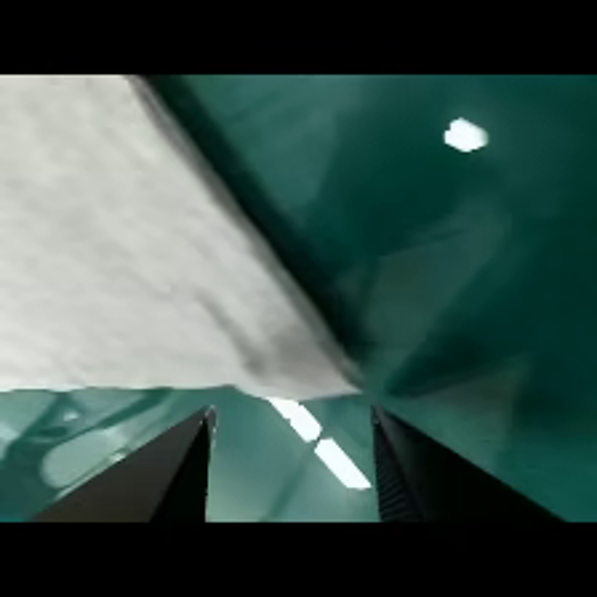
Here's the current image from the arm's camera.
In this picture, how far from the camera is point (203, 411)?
Maybe 161 mm.
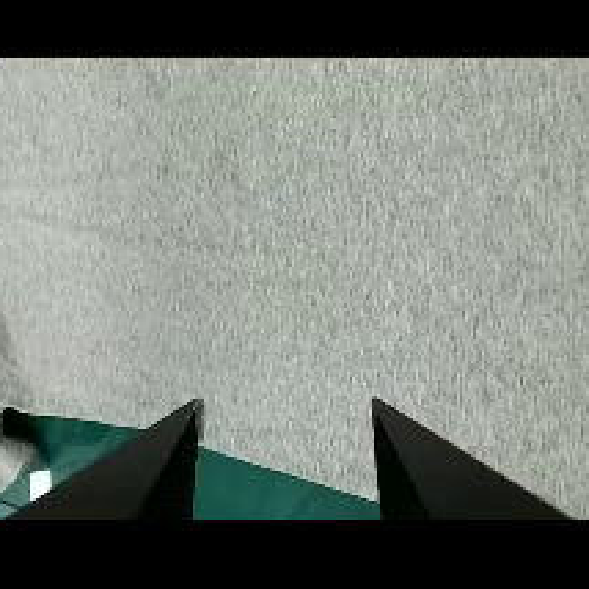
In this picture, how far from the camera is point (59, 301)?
Maybe 453 mm.
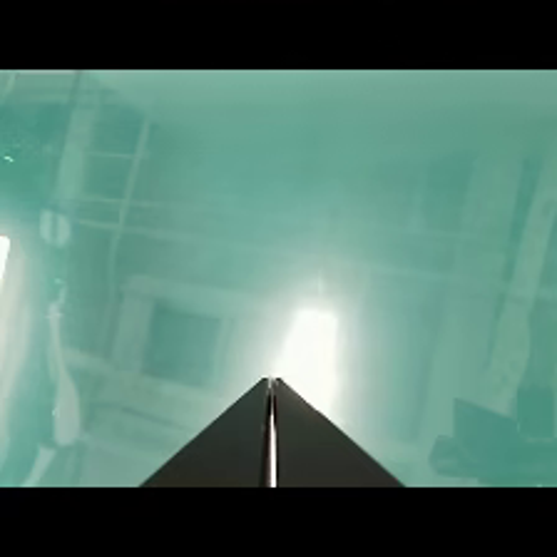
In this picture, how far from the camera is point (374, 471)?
Maybe 109 mm.
